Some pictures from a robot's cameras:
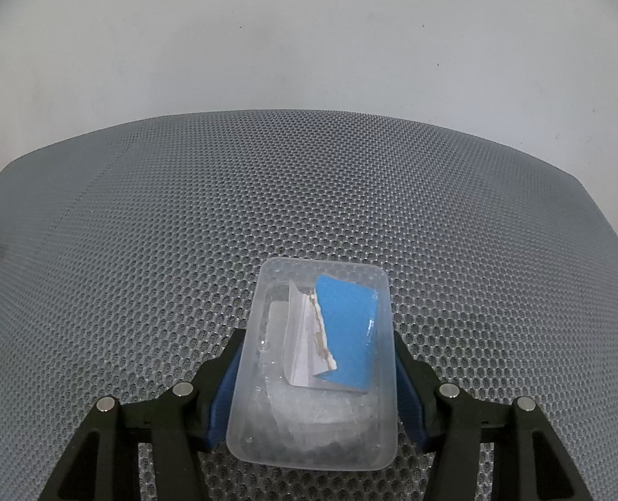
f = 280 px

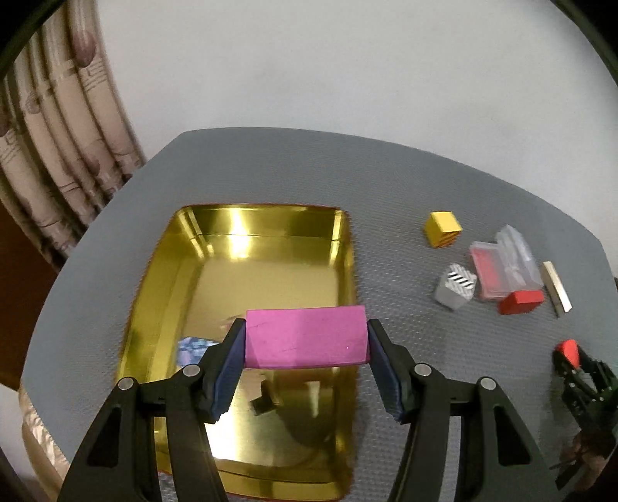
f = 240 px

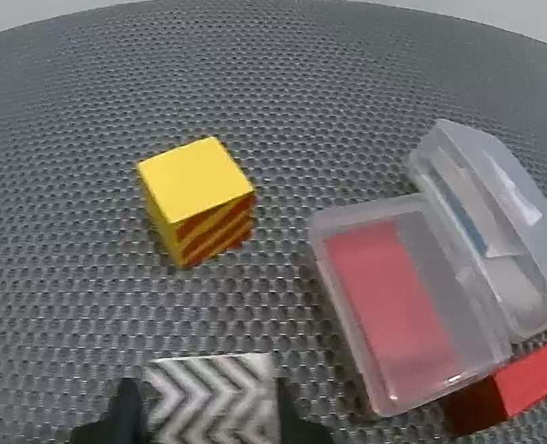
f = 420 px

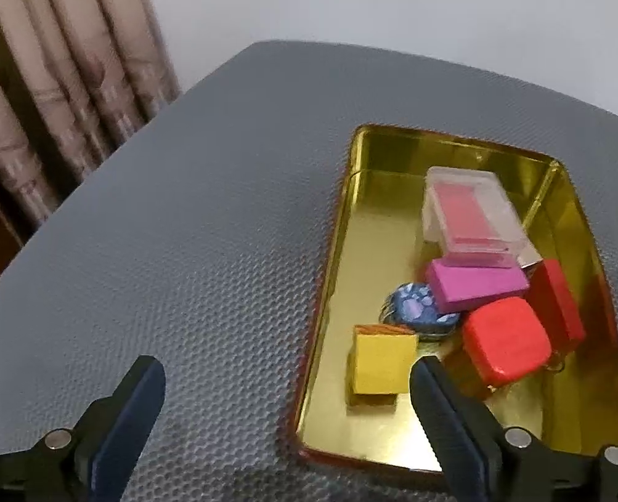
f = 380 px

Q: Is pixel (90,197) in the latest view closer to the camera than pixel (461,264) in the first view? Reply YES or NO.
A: NO
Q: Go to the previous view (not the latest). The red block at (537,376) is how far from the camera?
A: ~102 millimetres
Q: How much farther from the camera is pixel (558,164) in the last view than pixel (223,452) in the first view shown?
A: 149 millimetres
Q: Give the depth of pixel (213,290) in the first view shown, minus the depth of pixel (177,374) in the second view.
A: 100 millimetres
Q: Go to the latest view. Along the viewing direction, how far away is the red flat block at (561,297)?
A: ~195 millimetres
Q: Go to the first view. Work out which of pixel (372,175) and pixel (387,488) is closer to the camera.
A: pixel (387,488)
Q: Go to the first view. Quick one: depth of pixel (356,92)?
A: ~335 millimetres
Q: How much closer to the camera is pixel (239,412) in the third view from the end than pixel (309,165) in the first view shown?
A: 100 millimetres
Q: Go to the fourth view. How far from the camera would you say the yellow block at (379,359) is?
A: ~190 millimetres
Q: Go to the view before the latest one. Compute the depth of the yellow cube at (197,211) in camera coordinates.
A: ~127 millimetres
